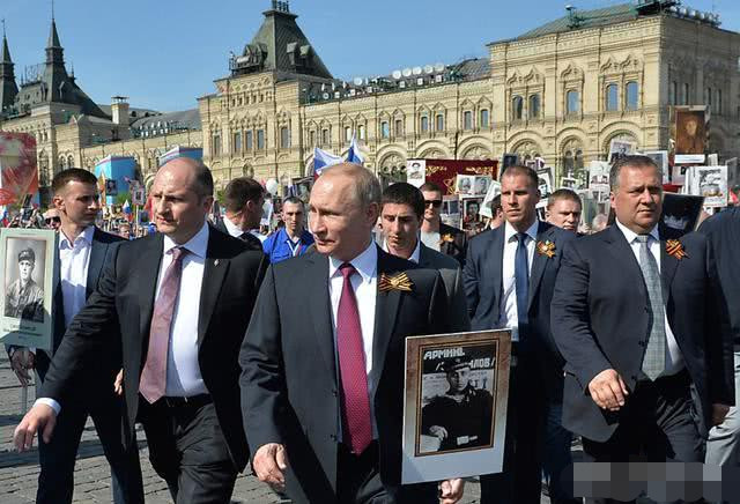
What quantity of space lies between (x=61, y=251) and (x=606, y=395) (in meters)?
3.58

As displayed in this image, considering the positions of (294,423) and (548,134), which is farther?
(548,134)

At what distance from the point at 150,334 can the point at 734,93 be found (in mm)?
59304

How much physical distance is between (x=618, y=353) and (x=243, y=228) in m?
4.29

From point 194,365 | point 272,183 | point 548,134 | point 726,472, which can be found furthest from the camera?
point 548,134

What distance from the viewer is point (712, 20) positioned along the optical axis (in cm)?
5534

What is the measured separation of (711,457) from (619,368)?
1625mm

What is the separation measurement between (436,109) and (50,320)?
60648 millimetres

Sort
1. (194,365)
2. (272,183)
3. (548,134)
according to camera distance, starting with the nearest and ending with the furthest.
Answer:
(194,365) → (272,183) → (548,134)

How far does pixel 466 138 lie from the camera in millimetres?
61938

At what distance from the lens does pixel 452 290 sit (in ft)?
11.1

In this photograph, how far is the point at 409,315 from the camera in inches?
128

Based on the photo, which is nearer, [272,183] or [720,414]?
[720,414]

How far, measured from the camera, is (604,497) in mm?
3375

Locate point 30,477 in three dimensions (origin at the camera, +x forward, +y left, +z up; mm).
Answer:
(6328, 2519, -1678)

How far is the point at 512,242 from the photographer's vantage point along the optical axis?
18.3ft

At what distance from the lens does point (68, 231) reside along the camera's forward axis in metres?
5.47

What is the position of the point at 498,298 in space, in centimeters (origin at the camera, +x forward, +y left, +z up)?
(543, -82, -30)

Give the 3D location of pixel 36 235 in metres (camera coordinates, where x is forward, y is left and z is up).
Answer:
(5.66, 2.22, 0.11)

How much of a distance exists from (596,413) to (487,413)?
1151mm

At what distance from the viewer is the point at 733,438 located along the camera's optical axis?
16.8 feet

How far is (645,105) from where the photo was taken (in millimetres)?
51688
